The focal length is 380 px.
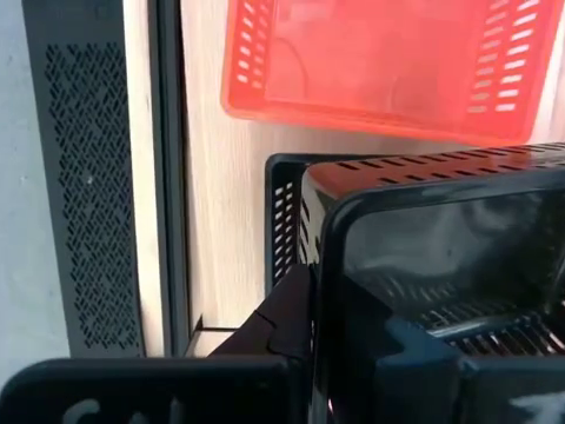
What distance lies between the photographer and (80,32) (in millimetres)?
546

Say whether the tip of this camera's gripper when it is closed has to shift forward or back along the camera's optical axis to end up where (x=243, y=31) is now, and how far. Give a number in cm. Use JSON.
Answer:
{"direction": "forward", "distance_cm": 9.3}

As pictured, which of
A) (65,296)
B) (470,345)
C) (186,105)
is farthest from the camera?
(65,296)

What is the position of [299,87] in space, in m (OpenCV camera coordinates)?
(0.011, -0.082, 0.254)

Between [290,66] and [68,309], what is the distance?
1.966ft

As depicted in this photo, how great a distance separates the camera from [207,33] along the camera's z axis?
0.261m

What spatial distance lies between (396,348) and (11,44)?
1.463 metres

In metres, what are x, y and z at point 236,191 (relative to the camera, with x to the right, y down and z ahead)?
(-0.035, -0.015, 0.284)

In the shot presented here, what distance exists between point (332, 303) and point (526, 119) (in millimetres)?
162

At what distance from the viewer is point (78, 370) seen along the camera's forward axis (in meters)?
0.035

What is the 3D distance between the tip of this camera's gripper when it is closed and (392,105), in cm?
18.1

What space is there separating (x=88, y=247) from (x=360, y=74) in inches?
21.21

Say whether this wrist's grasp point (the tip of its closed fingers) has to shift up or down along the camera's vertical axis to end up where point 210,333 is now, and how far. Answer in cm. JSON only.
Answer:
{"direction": "down", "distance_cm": 8.4}

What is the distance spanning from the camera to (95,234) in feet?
1.999

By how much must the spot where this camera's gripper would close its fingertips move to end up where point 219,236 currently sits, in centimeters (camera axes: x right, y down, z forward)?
(-5.7, -0.2, 18.3)

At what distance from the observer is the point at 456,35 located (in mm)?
241

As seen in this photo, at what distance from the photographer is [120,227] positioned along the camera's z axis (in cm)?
60.4

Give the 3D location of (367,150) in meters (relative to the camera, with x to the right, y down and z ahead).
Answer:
(0.059, -0.043, 0.265)

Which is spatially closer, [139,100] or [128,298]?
[139,100]

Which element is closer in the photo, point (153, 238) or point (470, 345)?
point (470, 345)

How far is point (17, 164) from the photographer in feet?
3.987

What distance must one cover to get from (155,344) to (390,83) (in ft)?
0.895

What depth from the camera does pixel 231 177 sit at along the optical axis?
282 millimetres

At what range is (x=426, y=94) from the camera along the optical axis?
0.250m

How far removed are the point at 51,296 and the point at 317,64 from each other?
4.620 ft

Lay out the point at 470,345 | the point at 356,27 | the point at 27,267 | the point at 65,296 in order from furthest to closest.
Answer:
the point at 27,267, the point at 65,296, the point at 356,27, the point at 470,345

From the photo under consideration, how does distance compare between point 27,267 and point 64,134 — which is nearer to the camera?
point 64,134
